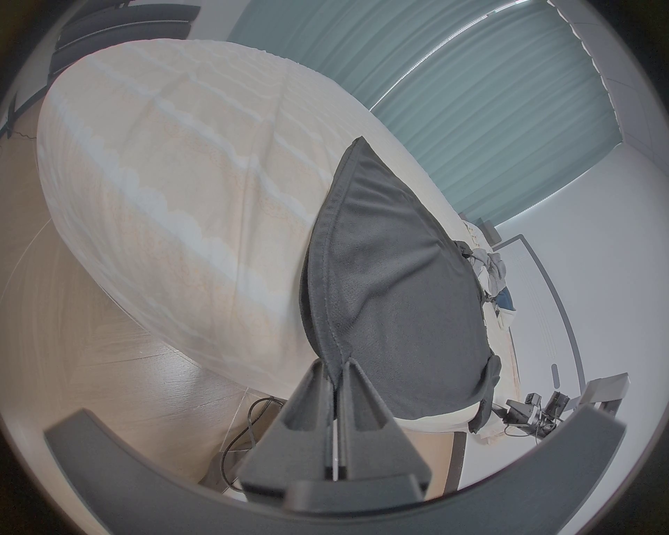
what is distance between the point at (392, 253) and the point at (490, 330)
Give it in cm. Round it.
I'd say 65 cm.
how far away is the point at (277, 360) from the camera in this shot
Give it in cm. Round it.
Approximately 11 cm.
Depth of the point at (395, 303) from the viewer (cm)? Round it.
Depth: 18 cm.
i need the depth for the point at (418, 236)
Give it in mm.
Around 279 mm.
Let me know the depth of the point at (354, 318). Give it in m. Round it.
It's roughly 0.13 m from the lens.
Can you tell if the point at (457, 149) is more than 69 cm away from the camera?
Yes.
